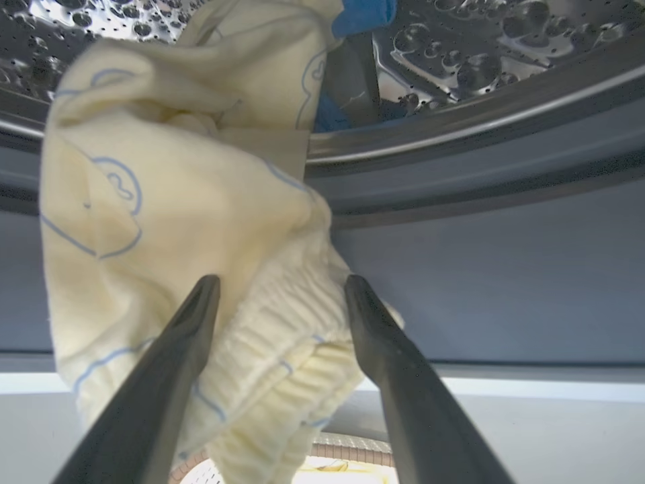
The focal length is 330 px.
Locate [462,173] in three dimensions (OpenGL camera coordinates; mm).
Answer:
(51, 25, -126)

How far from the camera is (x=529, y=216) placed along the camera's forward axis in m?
0.11

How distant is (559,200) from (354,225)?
0.07 metres

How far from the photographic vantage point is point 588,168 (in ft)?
0.36

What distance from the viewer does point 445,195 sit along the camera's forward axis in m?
0.12

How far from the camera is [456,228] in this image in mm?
118

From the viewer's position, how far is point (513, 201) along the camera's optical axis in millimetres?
117

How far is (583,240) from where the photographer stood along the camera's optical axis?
0.11 m

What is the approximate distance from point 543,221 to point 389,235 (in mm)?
48

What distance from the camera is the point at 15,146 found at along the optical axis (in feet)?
0.34

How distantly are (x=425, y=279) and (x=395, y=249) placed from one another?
0.02m

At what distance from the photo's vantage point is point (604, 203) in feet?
0.35

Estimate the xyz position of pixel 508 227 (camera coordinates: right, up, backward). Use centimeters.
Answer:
(6.1, 0.5, -11.6)

